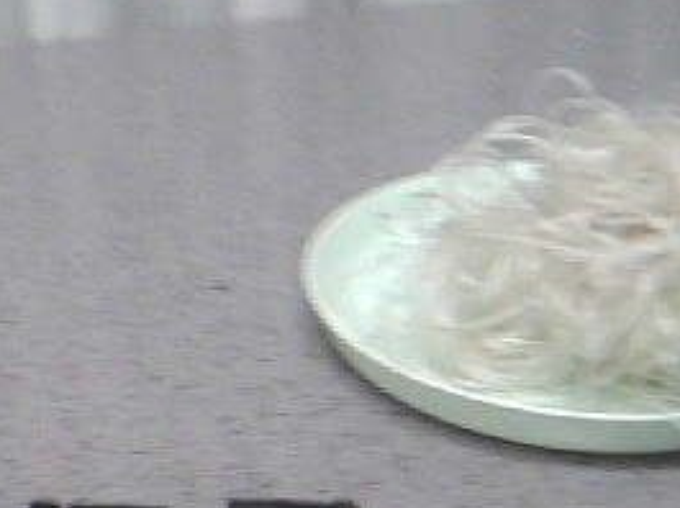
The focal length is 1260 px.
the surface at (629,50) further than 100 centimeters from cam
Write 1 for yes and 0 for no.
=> 0
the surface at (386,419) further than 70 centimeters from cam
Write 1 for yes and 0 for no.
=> 0
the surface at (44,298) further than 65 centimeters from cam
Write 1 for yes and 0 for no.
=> 0
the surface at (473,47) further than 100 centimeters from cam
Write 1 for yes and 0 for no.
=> 0
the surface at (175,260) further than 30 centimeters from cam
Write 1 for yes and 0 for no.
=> 1
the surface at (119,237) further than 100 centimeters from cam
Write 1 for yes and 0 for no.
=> 0
